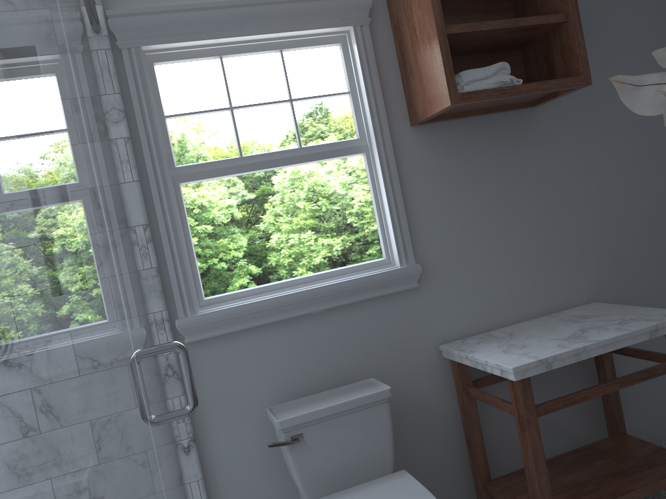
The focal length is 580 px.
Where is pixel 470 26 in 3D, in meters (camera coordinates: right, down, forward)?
(0.52, -0.84, 2.18)

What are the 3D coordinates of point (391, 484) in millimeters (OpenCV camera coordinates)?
(197, 796, 1952)

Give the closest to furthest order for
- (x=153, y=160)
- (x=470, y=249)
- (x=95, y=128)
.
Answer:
(x=95, y=128) → (x=153, y=160) → (x=470, y=249)

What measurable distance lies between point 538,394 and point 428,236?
0.90m

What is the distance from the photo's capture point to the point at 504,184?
2.60 m

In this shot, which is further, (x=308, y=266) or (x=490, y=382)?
(x=308, y=266)

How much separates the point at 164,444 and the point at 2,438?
1039 mm

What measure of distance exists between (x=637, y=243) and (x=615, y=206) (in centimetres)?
21

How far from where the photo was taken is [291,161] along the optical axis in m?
2.36

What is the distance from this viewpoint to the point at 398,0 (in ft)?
7.70

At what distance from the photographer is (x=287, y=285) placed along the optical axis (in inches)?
92.2

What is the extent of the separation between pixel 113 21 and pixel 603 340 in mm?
2108

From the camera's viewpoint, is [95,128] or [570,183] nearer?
[95,128]

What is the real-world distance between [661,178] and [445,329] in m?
1.38

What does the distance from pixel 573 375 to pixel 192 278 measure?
1.79 meters

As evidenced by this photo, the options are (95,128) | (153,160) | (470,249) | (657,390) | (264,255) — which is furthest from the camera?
(264,255)

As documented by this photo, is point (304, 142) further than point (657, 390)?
Yes

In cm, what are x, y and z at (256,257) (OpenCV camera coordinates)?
(-192, 20, 1449)

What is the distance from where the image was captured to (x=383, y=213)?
2.45m

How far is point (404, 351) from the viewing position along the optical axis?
2442 millimetres

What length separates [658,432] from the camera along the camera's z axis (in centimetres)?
282

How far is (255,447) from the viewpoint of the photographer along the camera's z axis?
226 centimetres

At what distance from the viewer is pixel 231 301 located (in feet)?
7.43
